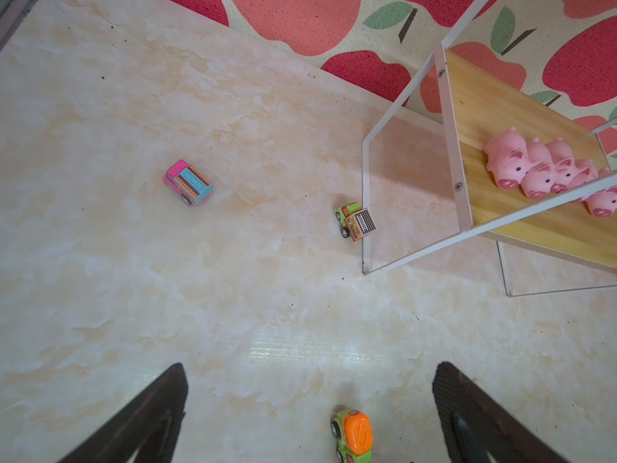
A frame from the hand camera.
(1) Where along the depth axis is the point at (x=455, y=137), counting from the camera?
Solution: 9.1 in
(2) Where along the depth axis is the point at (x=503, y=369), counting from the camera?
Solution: 15.1 in
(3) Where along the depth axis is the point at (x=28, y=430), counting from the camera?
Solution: 7.8 in
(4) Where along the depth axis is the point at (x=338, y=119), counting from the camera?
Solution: 16.2 in
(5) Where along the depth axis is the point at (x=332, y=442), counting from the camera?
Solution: 10.6 in
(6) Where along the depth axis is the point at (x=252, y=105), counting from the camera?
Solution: 14.1 in
